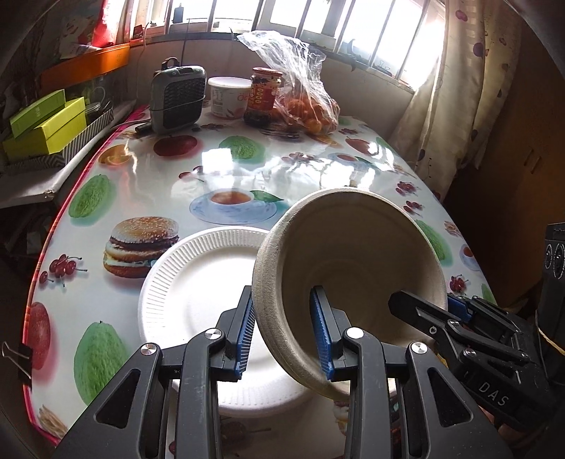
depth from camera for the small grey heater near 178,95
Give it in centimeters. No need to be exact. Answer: 30 centimeters
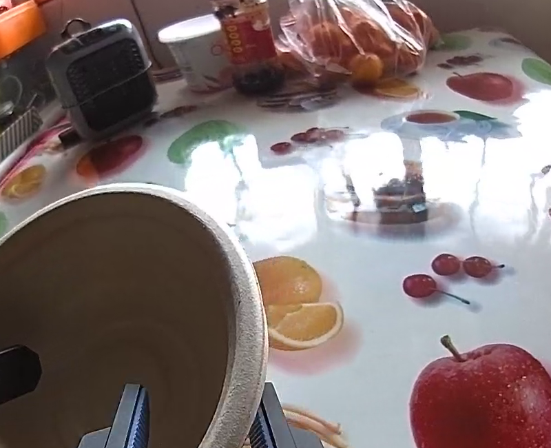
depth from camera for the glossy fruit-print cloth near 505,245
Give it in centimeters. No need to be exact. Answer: 25 centimeters
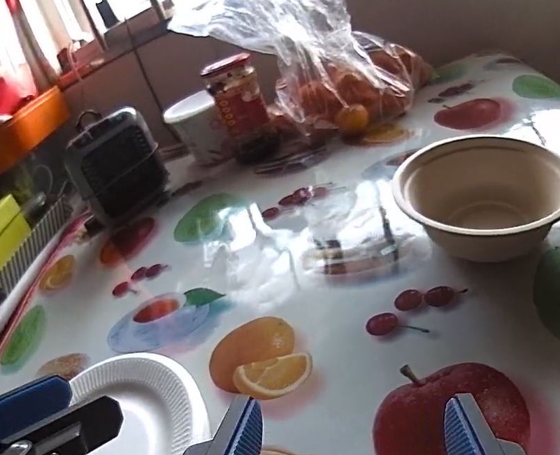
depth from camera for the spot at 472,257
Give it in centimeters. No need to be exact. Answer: 26 centimeters
